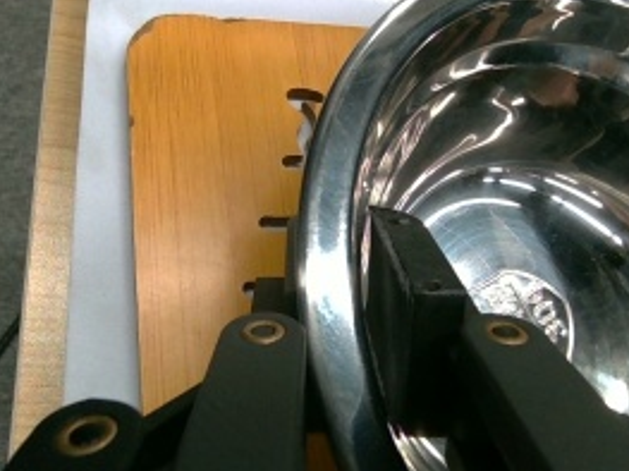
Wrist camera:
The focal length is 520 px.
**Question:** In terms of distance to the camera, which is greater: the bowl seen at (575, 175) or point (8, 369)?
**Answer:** point (8, 369)

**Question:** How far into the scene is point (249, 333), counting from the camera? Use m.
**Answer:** approximately 0.071 m

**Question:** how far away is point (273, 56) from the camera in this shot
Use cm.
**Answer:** approximately 13.5 cm

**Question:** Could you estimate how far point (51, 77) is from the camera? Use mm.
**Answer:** approximately 142 mm

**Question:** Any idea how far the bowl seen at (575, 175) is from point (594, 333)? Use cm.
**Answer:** approximately 4.1 cm

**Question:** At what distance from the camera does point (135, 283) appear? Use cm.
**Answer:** approximately 11.2 cm

